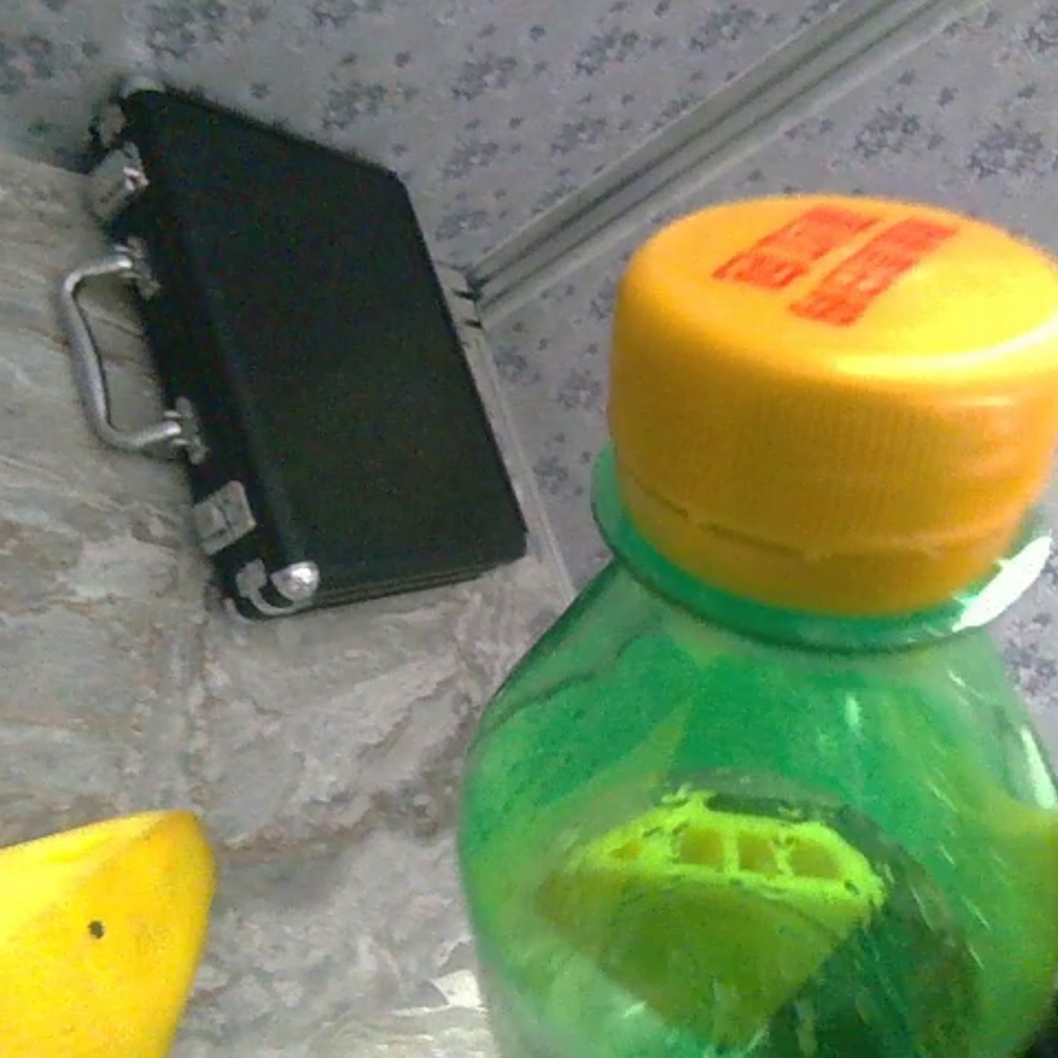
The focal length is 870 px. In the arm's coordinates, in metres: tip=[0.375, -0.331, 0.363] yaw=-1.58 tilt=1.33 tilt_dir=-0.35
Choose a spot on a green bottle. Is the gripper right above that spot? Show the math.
Green bottle: pixel (754, 838)
Spot straight below the gripper: left of the image
Error right in the image ≈ -0.005 m, after correcting for the viewing angle (in raw pixels, the point is right of the landing spot)
Error up in the image ≈ -0.004 m
Image right, in the arm's axes = (cos(yaw), sin(yaw)) = (cos(-1.58), sin(-1.58)) = (-0.009, -1.000)
Image up, in the arm's axes = (-sin(yaw), cos(yaw)) = (1.000, -0.009)
Move = error right × image right + error up × image up = -0.005 × (-0.009, -1.000) + (-0.004) × (1.000, -0.009) = (-0.004, 0.005) m
Target = tip + move = (0.375, -0.331) + (-0.004, 0.005) = (0.371, -0.326) m
Distance to move = √((-0.004)² + 0.005²) = 0.006 m
Lined up (within 0.02 m)? 0.006 < 0.02, so yes
